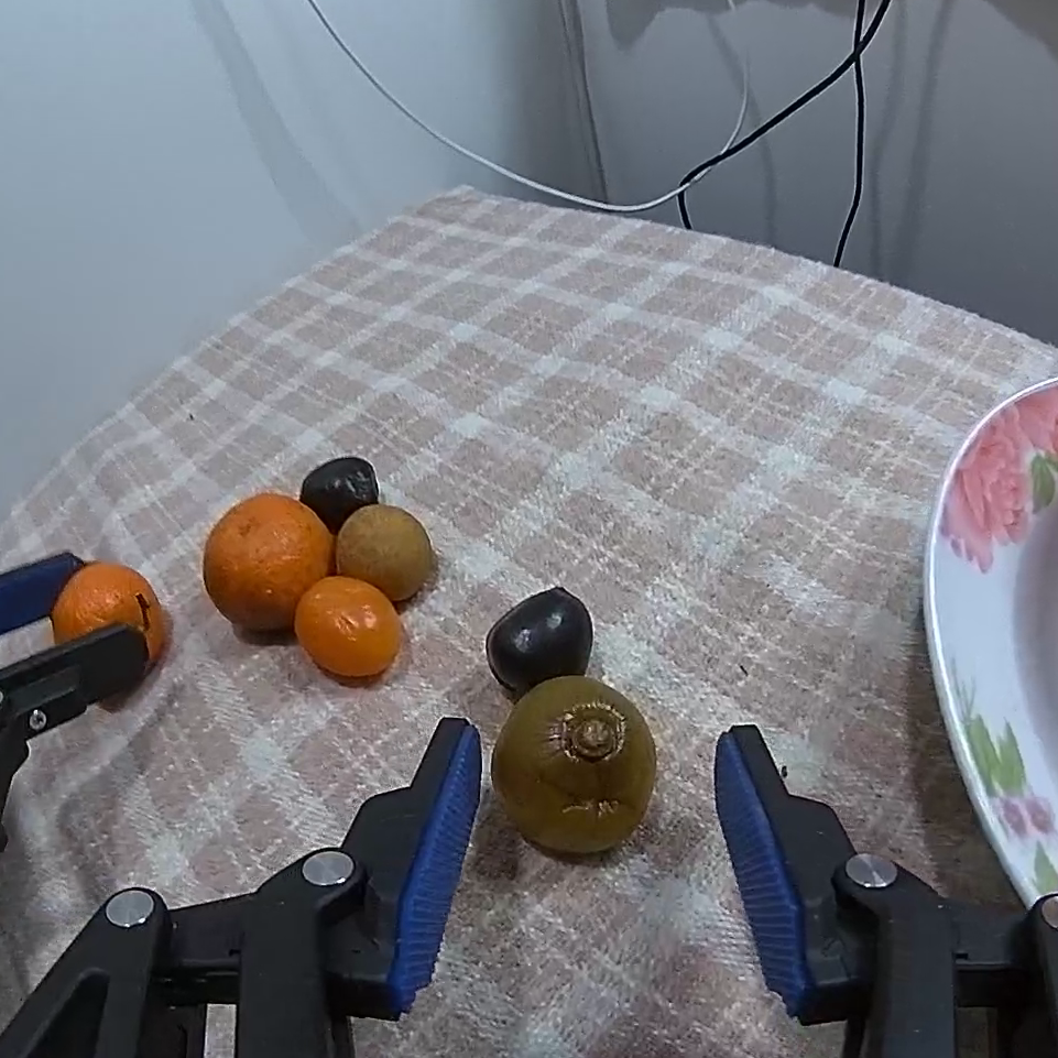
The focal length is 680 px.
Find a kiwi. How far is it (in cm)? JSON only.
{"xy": [576, 765], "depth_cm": 11.4}
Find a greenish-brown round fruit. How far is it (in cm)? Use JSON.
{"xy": [380, 546], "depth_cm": 17.1}
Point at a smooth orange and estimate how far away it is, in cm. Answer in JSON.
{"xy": [350, 631], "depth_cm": 15.6}
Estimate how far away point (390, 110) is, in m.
0.343
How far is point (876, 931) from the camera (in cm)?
6.4
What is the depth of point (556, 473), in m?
0.200
